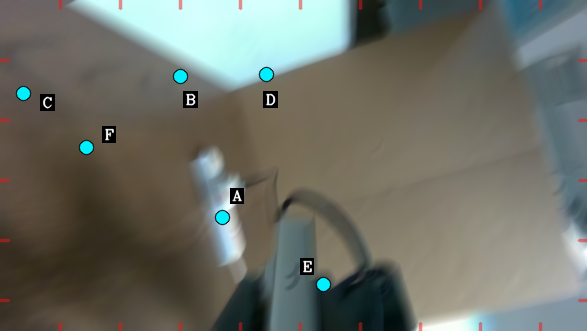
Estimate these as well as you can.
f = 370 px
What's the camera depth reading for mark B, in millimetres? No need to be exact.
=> 732
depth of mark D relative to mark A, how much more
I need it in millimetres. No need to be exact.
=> 390
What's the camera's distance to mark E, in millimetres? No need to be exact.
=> 87
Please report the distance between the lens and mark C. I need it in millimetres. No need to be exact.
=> 340
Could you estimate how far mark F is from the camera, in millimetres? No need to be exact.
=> 408
